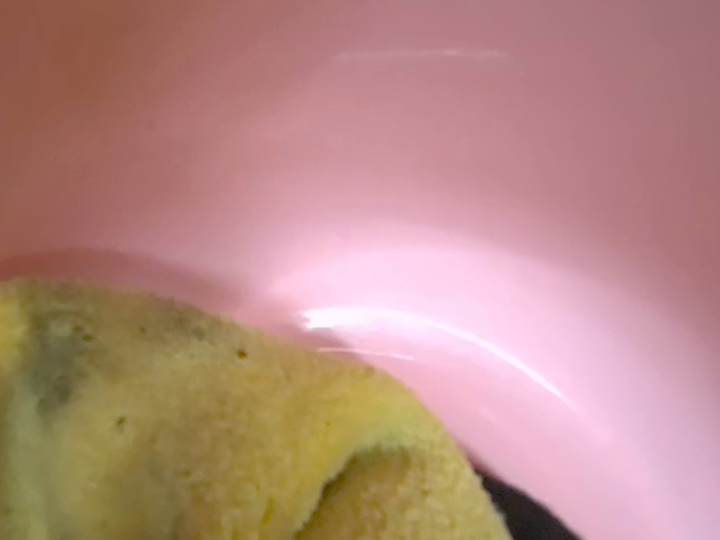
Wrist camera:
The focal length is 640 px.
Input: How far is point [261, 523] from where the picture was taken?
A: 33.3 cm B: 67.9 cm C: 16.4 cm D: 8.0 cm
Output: D: 8.0 cm
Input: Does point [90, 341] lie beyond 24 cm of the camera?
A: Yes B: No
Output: B: No
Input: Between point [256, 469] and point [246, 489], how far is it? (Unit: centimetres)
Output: 0.3 cm.
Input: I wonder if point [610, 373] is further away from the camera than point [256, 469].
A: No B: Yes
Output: B: Yes
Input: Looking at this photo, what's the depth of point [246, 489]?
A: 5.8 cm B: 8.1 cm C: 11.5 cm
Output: B: 8.1 cm
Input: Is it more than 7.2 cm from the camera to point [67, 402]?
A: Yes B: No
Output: A: Yes
